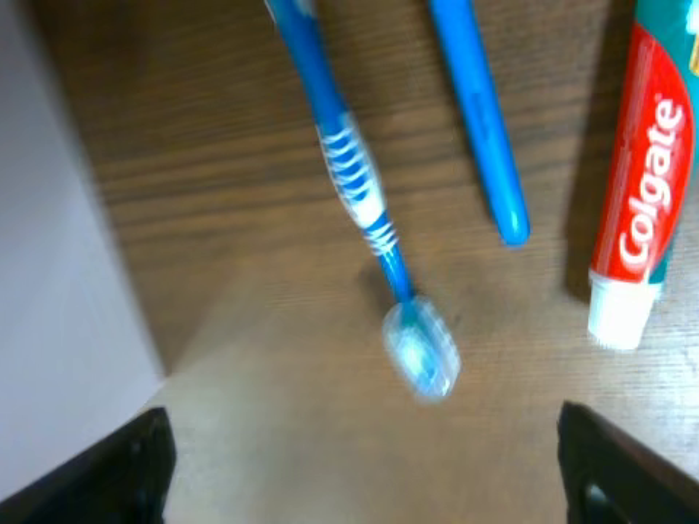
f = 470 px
the surface at (184,178) distance to camera: 19.5 centimetres
extra depth of the surface at (332,256) over the surface at (460,69): 5.1 centimetres
lens-to-surface at (580,147) distance: 15.3 centimetres
the surface at (92,253) vs the surface at (487,122) farther: The surface at (92,253)
true distance the surface at (580,147) to the surface at (584,44): 3.1 centimetres
the surface at (584,44) depth: 14.2 centimetres
